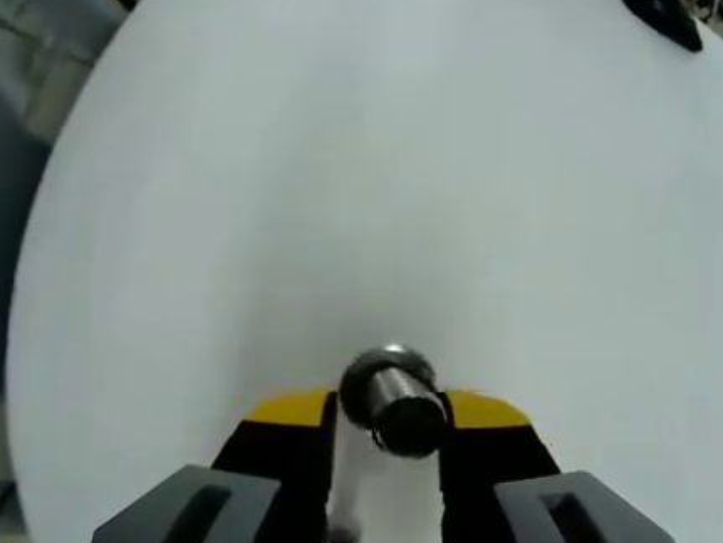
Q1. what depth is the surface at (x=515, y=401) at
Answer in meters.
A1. approximately 0.142 meters

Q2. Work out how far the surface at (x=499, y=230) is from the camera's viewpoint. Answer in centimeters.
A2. approximately 15.4 centimeters

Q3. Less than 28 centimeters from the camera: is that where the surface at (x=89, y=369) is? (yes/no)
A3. yes

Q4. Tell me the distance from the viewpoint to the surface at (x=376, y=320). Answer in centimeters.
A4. approximately 14.8 centimeters

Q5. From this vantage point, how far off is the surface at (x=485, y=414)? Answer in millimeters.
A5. approximately 86 millimeters

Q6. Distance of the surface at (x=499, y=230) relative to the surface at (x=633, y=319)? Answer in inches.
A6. approximately 3.6 inches

